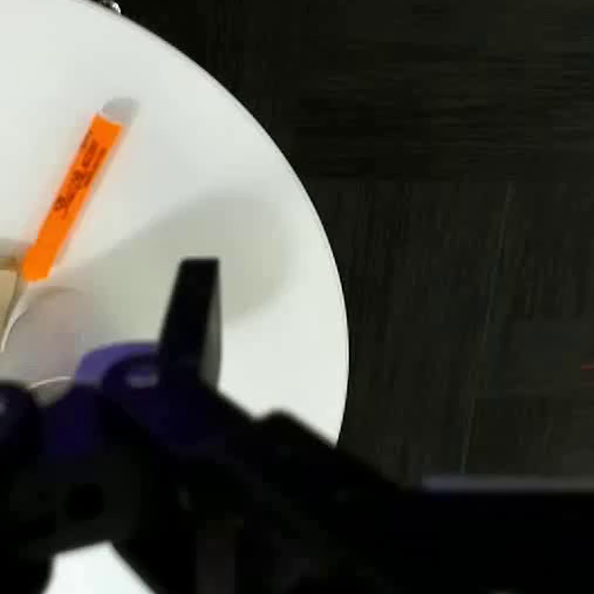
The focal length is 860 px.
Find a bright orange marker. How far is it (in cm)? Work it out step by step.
Location: (96, 147)
Edge pixels: (28, 282), (109, 119)
Apparent size = √((109 - 28)² + (282 - 119)²) = 182 px
True size ≈ 12.2 cm
Depth = focal length · true size / apparent size = 860 · 12.2 / 182 = 57.6 cm
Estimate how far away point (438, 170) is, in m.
1.49
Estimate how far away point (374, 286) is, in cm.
153.6
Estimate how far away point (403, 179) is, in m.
1.48
